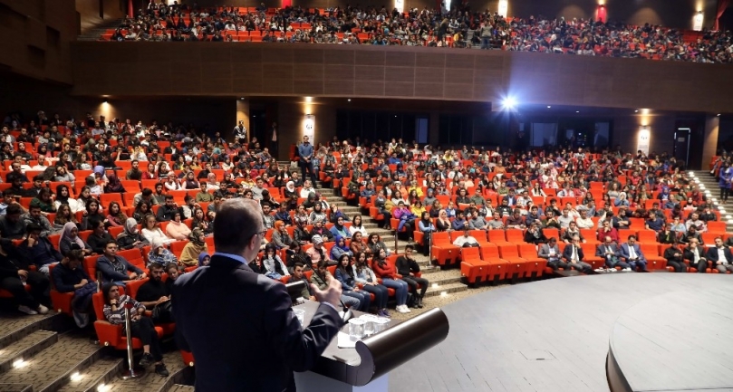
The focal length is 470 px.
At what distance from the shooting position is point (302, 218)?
7.25m

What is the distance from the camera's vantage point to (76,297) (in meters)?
4.00

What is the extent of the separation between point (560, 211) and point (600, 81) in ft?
18.4

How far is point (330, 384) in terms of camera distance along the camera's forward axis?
56.5 inches

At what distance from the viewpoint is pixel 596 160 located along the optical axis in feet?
43.4

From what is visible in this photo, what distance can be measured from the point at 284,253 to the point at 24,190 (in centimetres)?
371

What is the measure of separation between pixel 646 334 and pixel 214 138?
1360 cm

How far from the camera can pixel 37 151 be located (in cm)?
866

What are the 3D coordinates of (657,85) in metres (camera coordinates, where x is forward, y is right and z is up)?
(13.29, 8.21, 3.12)

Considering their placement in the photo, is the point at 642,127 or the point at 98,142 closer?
the point at 98,142

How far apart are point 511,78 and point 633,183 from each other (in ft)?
13.4

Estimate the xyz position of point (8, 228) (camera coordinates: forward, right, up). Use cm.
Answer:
(497, -378, -34)

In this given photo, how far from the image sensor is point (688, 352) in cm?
268

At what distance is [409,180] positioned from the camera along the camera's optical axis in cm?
1031

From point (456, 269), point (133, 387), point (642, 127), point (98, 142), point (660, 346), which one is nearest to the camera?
point (660, 346)

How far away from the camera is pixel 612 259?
7.75 m

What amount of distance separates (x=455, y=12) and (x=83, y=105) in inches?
444

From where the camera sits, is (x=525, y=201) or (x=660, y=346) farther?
(x=525, y=201)

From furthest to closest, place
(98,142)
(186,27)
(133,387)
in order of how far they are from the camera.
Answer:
(186,27), (98,142), (133,387)

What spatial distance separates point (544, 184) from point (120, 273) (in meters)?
9.47

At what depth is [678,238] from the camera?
869 centimetres

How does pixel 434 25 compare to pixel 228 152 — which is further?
pixel 434 25

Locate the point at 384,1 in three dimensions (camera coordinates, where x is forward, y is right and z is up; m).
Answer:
(17.20, 0.66, 7.12)
